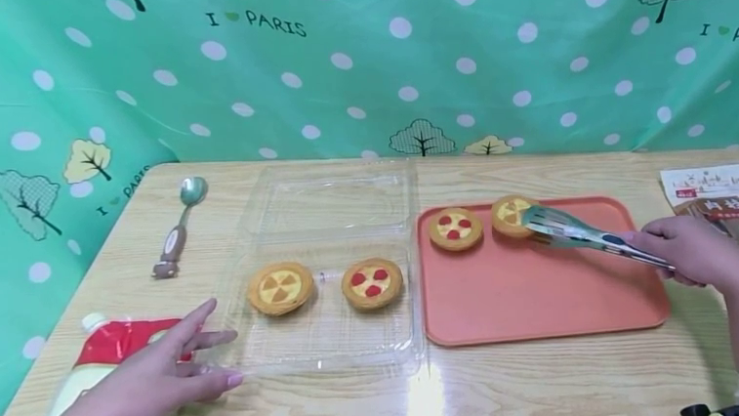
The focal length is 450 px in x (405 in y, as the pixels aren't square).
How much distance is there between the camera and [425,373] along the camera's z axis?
1.686 ft

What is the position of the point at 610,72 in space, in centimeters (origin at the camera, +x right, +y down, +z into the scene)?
(33.2, -20.9, 57.4)

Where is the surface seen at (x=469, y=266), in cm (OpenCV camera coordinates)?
(12.9, 8.4, 58.4)

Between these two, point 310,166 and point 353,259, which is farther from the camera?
point 310,166

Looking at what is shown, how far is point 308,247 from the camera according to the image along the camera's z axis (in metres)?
0.642

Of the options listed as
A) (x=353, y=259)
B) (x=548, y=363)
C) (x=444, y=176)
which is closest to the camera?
(x=548, y=363)

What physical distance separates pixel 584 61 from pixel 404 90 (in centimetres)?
24.7

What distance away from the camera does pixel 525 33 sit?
0.525 meters

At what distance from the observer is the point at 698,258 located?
1.280 ft

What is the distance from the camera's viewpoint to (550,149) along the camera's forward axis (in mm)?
697

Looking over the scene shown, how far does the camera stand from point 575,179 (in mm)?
662

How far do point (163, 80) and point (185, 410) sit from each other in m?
0.443

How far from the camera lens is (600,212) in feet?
1.987

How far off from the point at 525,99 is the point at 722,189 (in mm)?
339

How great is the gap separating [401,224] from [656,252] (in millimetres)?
329

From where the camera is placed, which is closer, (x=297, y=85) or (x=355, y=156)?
(x=297, y=85)

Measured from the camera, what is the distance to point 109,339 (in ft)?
1.960

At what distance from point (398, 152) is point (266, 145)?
0.670 ft

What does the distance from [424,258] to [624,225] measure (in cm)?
28.5

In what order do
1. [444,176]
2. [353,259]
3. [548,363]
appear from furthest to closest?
[444,176]
[353,259]
[548,363]

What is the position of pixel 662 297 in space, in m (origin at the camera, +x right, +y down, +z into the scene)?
(0.366, 0.127, 0.516)

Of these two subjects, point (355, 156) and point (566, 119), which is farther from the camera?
point (355, 156)

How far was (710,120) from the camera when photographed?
24.11 inches
